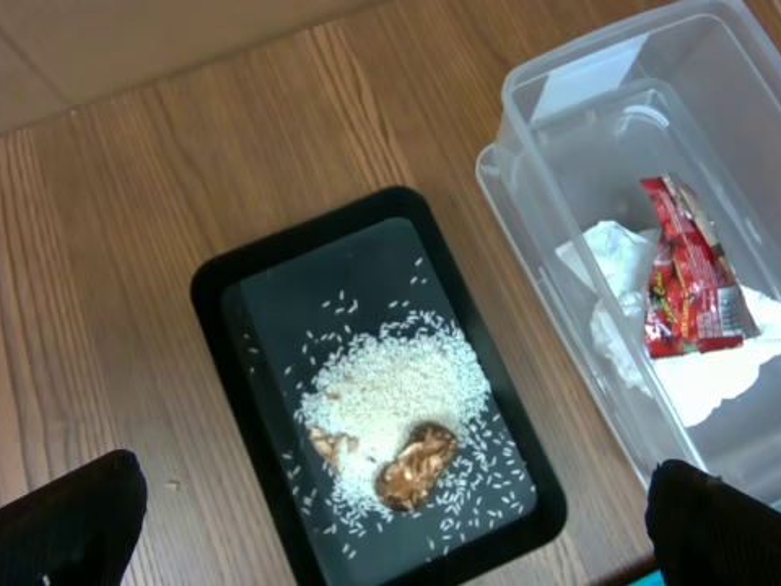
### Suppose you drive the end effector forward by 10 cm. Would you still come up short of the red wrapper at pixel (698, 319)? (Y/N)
Y.

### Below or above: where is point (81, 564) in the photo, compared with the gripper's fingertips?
Below.

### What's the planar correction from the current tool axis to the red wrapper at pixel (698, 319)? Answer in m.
Right by 0.203 m, then down by 0.100 m.

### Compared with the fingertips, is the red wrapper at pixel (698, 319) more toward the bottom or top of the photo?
Top.

